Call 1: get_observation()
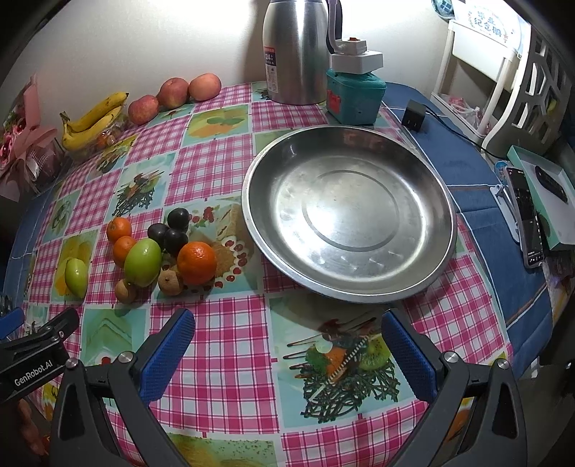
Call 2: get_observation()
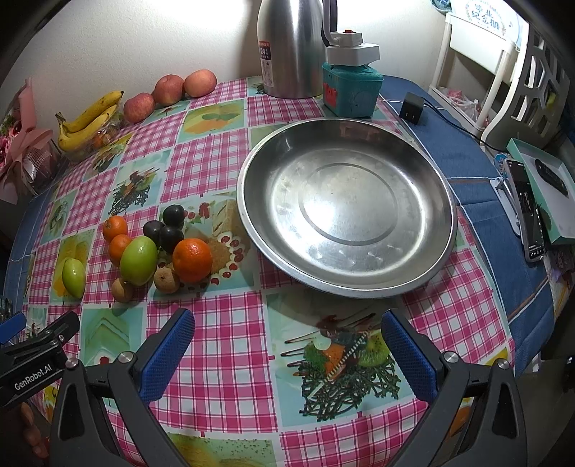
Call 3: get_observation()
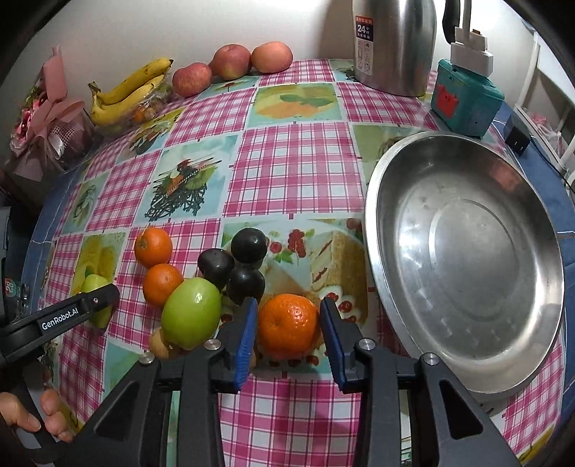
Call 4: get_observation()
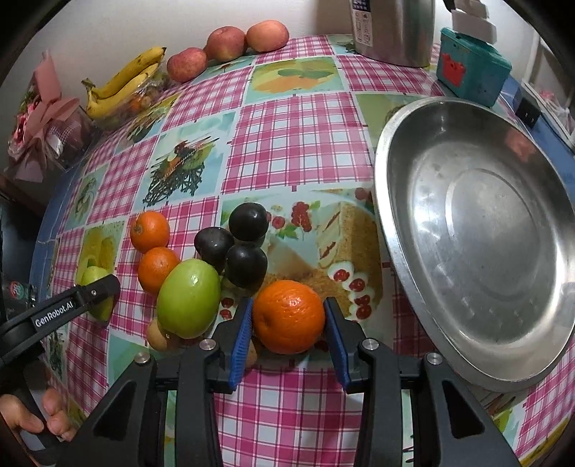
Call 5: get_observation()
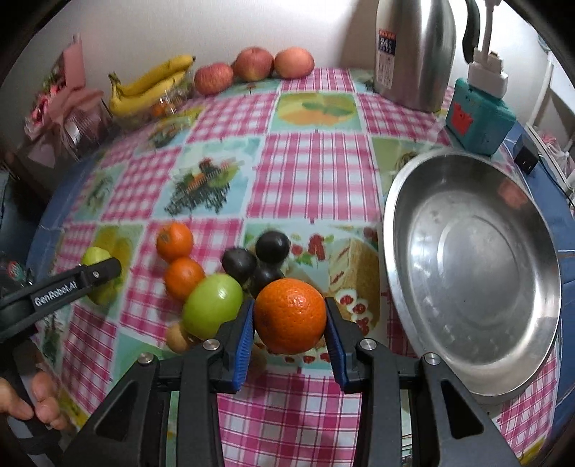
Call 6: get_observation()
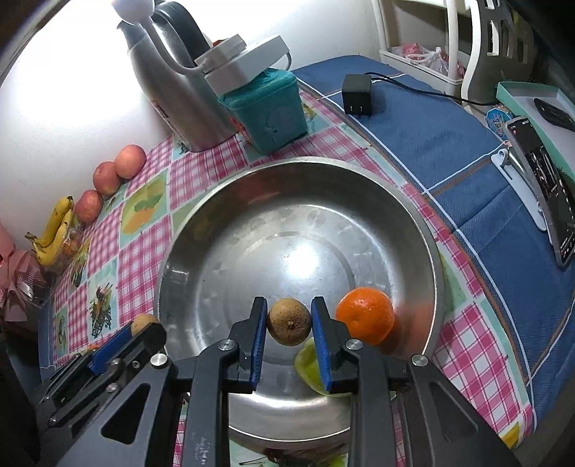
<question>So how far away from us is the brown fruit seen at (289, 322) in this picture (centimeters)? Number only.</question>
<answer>10.5</answer>
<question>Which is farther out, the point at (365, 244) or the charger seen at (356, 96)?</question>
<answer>charger seen at (356, 96)</answer>
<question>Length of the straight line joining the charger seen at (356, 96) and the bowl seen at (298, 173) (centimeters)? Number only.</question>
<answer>14.1</answer>
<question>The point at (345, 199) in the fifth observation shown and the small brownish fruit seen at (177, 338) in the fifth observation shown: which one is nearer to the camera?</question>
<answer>small brownish fruit seen at (177, 338) in the fifth observation shown</answer>
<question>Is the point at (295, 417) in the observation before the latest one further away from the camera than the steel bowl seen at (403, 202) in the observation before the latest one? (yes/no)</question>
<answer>no</answer>
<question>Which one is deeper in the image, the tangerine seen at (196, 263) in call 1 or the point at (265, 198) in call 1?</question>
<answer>point at (265, 198) in call 1</answer>
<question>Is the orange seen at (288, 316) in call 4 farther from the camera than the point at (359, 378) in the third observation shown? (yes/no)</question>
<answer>yes</answer>
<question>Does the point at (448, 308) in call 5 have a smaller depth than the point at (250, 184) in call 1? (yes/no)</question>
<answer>yes</answer>
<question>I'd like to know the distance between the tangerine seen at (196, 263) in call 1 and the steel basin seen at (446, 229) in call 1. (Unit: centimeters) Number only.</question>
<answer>24.5</answer>
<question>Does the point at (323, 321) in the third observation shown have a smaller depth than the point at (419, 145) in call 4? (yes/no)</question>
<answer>yes</answer>
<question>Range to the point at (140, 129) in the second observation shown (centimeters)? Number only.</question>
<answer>33.2</answer>
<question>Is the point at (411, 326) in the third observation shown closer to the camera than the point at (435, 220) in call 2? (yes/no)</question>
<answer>yes</answer>
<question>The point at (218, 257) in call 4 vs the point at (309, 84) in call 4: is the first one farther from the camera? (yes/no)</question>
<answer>no</answer>
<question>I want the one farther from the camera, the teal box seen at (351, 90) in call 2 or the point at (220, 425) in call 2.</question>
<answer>teal box seen at (351, 90) in call 2</answer>
